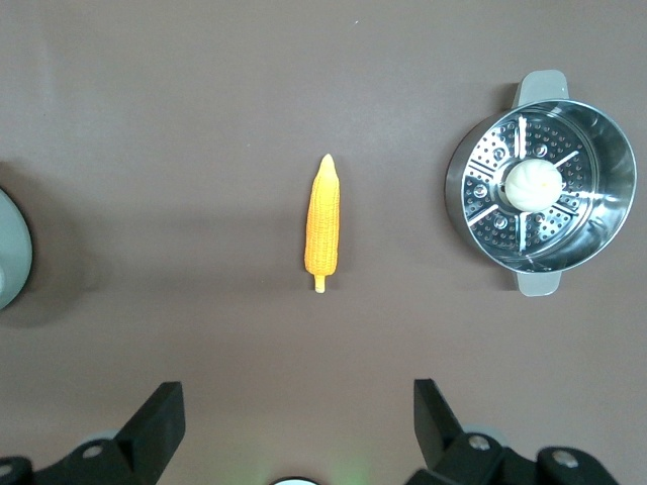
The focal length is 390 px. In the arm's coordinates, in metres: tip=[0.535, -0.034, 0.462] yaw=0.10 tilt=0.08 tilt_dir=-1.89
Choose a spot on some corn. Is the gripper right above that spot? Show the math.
Corn: at (324, 238)
Going straight down, the gripper lands at: (324, 230)
Gap right in the image ≈ -0.002 m
Gap up in the image ≈ -0.012 m
Image right, in the arm's axes = (cos(yaw), sin(yaw)) = (cos(0.10), sin(0.10)) = (0.995, 0.100)
Image up, in the arm's axes = (-sin(yaw), cos(yaw)) = (-0.100, 0.995)
Move = gap right × image right + gap up × image up = -0.002 × (0.995, 0.100) + (-0.012) × (-0.100, 0.995) = (-0.001, -0.012) m
Target = tip + move = (0.535, -0.034) + (-0.001, -0.012) = (0.534, -0.046) m
Distance to move = √((-0.001)² + (-0.012)²) = 0.012 m
Lined up (within 0.02 m)? 0.012 < 0.02, so yes
